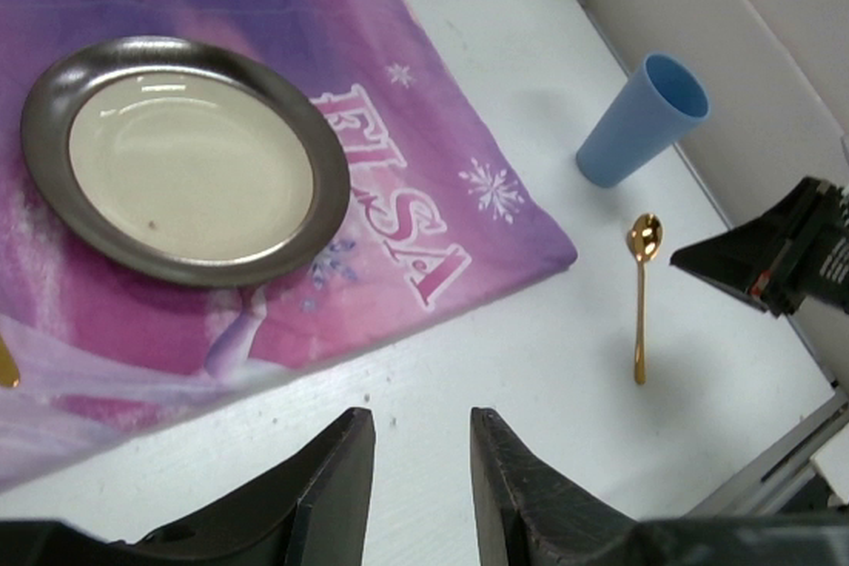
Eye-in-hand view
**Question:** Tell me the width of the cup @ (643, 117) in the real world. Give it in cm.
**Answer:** Roughly 7.1 centimeters.

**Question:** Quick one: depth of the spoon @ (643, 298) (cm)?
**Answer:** Roughly 63.6 centimeters.

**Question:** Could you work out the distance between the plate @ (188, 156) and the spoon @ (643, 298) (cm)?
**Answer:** Roughly 45.3 centimeters.

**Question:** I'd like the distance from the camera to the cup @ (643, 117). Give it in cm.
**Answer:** Roughly 59.6 centimeters.

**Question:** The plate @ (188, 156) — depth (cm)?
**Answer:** Roughly 45.4 centimeters.

